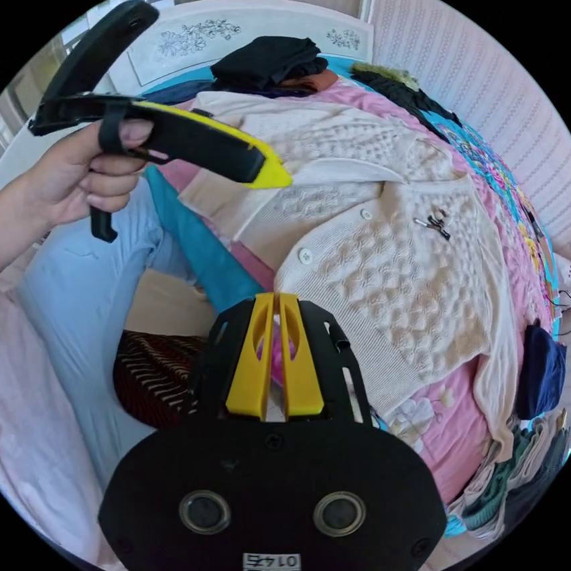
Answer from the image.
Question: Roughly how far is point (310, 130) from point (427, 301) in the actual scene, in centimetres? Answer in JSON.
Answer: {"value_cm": 24.9}

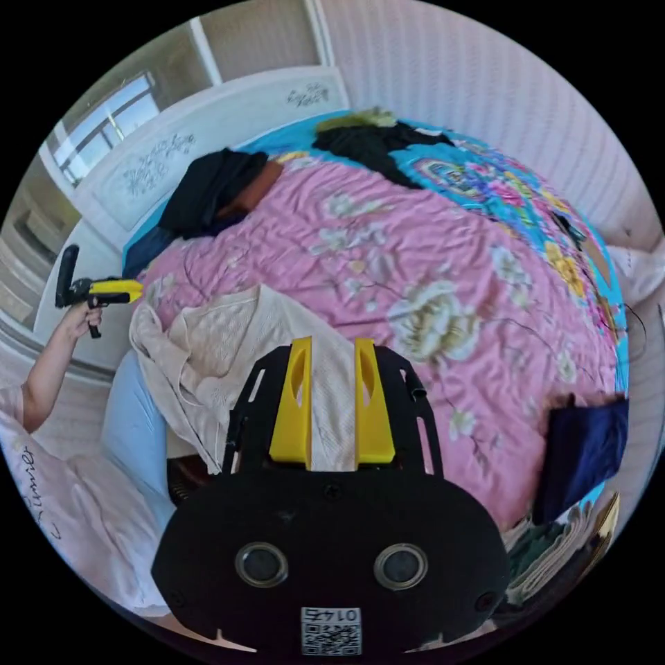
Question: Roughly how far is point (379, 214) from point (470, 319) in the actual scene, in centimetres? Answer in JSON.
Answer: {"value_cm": 30.8}

